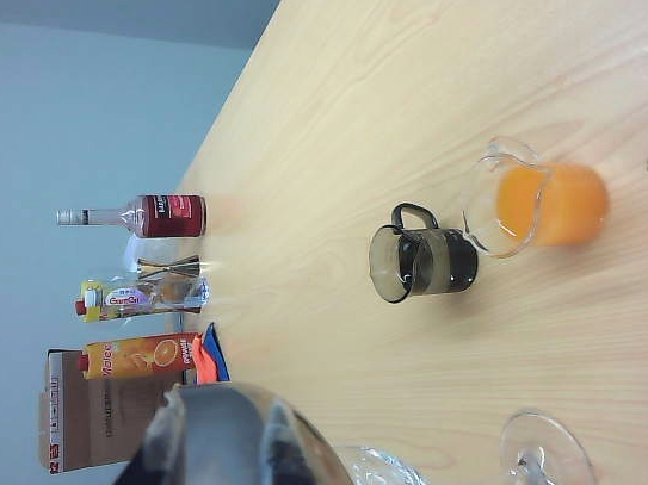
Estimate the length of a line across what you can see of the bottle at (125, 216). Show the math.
Actual size: about 28.9 cm
Opposite edges: (57, 216), (205, 216)
Size in the image = 205 - 57 = 148 px
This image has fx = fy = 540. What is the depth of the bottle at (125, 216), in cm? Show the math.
Depth = focal length * actual size / size in the image = 540 * 28.9 / 148 = 105.4 cm
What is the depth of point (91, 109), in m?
2.48
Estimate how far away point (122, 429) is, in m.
1.24
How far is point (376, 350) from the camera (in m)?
0.54
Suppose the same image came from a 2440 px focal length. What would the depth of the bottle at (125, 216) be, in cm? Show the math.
Depth = focal length * actual size / size in the image = 2440 * 28.9 / 148 = 476.5 cm
